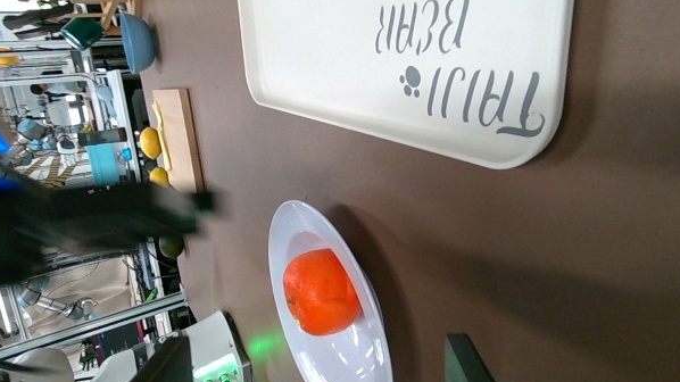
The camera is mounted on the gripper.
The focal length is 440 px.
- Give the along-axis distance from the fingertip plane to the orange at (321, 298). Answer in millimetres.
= 194
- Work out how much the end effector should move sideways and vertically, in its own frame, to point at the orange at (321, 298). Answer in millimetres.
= left 10, then down 60
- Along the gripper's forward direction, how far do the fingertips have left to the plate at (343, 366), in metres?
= 0.249
